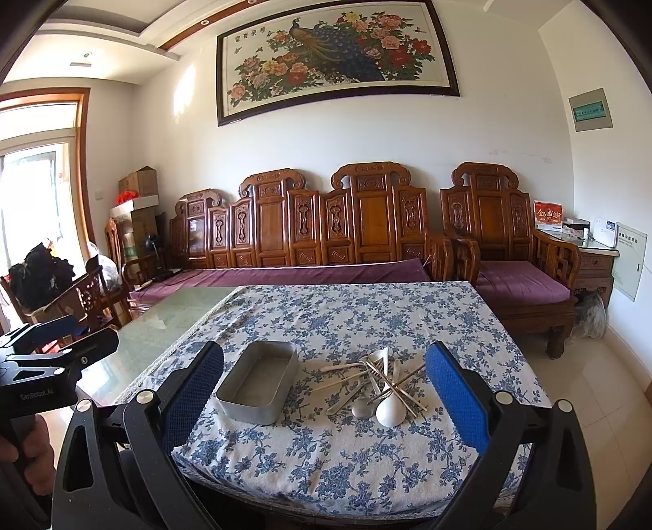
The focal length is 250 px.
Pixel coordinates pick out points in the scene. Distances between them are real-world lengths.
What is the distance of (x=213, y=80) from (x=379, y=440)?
2.471m

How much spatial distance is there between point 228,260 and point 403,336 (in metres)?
1.569

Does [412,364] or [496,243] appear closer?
[412,364]

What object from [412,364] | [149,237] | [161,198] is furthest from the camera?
[161,198]

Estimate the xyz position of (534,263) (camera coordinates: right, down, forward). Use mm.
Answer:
(1413, -76, 1248)

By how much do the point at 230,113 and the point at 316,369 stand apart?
1.945 m

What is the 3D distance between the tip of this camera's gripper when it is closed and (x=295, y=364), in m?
0.447

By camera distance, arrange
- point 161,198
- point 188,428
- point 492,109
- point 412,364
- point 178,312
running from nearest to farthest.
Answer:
point 188,428
point 412,364
point 178,312
point 492,109
point 161,198

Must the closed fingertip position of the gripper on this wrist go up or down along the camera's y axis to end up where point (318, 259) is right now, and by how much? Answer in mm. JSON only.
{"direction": "up", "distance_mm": 142}

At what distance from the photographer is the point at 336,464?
12.40 inches

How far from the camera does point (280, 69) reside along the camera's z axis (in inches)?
54.33

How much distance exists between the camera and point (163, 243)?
1995mm

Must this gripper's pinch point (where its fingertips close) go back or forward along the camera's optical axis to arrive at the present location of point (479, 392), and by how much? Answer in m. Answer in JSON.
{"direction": "back", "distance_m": 0.058}

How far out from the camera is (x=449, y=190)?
1426mm

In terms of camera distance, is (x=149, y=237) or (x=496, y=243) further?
(x=149, y=237)

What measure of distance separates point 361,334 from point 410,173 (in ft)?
4.150

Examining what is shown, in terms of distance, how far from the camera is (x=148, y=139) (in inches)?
70.10

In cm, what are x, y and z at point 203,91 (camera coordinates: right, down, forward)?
(-104.8, -158.0, 154.3)

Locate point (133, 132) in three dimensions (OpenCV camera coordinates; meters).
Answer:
(-2.059, -1.539, 1.772)

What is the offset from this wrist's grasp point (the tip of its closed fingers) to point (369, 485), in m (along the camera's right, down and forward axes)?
(0.065, 0.273, 0.140)

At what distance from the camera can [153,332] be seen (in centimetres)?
75.2

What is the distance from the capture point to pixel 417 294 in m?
0.857

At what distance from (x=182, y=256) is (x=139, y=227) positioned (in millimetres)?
489

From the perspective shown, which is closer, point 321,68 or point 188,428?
point 188,428

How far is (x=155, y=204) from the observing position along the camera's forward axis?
6.078 ft

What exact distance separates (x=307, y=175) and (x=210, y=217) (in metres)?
0.867

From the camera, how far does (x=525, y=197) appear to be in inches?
49.95
